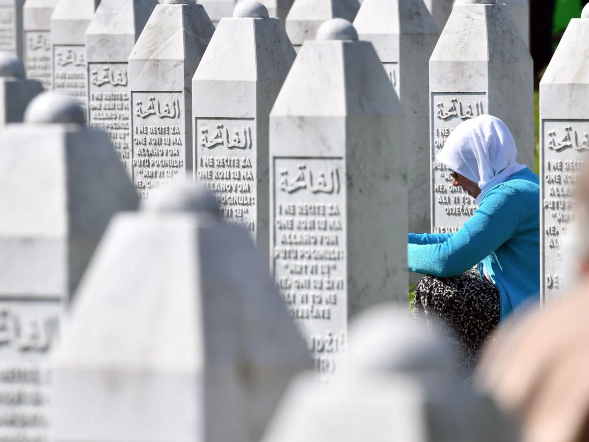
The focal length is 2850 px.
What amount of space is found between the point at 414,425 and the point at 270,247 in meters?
8.49

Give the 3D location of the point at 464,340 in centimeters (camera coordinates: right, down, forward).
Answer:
(81, 57, 1358)

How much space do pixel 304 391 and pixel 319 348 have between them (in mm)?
7599

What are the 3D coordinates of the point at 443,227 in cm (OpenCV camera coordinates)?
(97, 4, 1855)

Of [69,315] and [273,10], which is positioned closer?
[69,315]

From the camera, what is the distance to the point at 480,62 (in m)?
17.8

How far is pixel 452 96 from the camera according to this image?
18139 millimetres

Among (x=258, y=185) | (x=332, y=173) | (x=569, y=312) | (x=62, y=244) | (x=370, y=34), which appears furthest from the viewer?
(x=370, y=34)

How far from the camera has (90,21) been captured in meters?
24.3

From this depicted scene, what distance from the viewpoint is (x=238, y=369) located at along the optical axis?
244 inches

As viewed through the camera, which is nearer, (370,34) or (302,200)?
(302,200)

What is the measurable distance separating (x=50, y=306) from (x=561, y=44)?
7406 millimetres

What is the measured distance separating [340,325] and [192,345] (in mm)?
6165

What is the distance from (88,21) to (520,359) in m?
19.8

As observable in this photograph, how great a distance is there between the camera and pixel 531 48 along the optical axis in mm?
37307

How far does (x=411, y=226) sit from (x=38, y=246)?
13.6m

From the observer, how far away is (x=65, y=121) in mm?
8095

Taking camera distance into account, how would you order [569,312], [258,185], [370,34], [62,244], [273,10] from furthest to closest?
1. [273,10]
2. [370,34]
3. [258,185]
4. [62,244]
5. [569,312]

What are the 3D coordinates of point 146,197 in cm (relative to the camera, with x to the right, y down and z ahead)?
(-100, -16, 1919)

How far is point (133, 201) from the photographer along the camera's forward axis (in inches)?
323

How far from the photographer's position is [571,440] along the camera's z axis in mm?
4503

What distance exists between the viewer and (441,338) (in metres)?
5.12

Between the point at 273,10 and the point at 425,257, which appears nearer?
the point at 425,257
